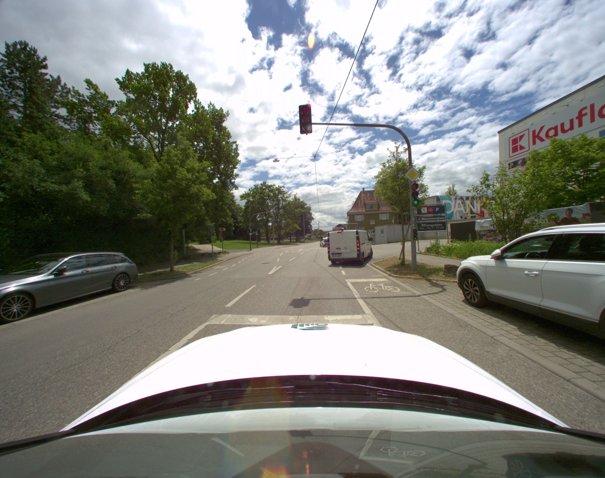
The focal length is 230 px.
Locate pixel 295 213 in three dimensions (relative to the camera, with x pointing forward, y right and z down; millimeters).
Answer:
(63777, -3197, -6606)

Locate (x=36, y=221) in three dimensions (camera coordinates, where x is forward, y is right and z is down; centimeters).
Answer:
(946, -1131, -65)

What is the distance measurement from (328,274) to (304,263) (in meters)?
4.00

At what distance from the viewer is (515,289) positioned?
12.0ft

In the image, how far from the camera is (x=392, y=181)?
10476 mm

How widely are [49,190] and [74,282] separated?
543 centimetres

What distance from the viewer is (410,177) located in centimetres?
847

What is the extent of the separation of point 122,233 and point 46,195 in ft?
12.5

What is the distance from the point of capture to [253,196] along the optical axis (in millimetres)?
60277

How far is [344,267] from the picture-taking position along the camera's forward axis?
1135 cm

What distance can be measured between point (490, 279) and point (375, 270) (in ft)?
20.0

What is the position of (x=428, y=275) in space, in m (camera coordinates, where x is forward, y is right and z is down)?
(7.67, 4.12, 1.28)

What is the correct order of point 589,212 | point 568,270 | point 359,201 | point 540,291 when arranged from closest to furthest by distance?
1. point 568,270
2. point 540,291
3. point 589,212
4. point 359,201

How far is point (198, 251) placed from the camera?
36.2 meters

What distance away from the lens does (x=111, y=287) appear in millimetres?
7714

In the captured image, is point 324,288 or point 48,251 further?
point 48,251

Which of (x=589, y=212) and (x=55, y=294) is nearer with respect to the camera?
(x=55, y=294)

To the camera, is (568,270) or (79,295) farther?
(79,295)

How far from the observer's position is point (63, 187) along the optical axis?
9.51 meters

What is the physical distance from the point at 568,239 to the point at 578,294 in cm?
73

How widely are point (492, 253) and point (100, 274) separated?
34.0ft

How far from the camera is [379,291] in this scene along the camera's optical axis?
247 inches

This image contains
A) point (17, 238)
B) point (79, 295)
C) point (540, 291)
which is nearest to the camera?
point (540, 291)
